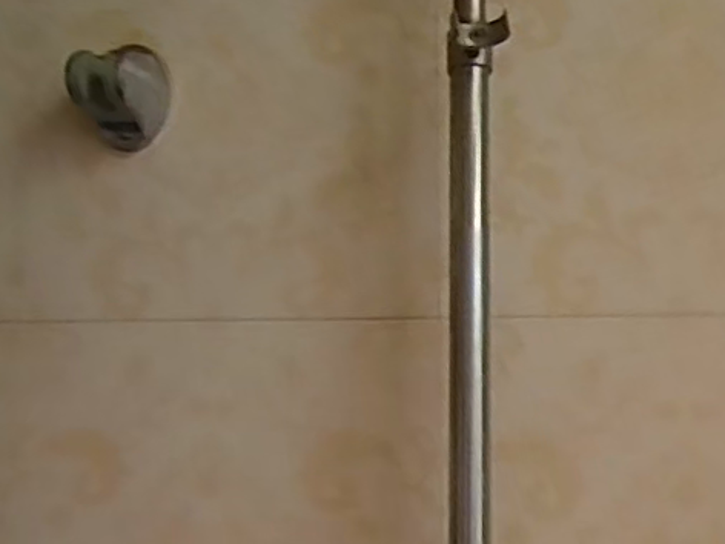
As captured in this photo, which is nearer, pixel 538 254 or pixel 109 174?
pixel 538 254

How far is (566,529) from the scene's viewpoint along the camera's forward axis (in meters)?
0.543

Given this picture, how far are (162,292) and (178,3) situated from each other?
21.4cm

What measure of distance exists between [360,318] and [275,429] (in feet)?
0.311

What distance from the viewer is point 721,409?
53.7 centimetres

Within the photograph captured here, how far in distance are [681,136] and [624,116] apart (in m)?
0.038

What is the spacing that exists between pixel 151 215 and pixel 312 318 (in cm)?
14.3

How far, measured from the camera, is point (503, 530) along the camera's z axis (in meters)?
0.546

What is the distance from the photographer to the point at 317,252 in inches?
23.72

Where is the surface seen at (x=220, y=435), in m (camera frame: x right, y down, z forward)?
(-0.097, 0.112, 0.596)

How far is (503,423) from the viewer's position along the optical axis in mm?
558

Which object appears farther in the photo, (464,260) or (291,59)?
(291,59)

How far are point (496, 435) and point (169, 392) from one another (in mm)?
224

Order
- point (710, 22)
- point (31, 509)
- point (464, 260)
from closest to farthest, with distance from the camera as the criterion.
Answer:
1. point (464, 260)
2. point (710, 22)
3. point (31, 509)

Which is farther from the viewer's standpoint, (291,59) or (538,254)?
(291,59)

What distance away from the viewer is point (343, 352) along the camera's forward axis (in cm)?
58.9

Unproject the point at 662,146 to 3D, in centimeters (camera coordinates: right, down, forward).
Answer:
(19.4, -8.1, 56.4)

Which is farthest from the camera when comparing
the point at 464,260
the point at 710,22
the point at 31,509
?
the point at 31,509

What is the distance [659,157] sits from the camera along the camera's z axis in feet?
1.847

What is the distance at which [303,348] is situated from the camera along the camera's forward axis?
1.949ft

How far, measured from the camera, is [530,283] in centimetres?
56.4

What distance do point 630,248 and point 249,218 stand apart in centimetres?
25.7

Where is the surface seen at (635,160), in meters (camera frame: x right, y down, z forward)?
(0.176, -0.072, 0.565)
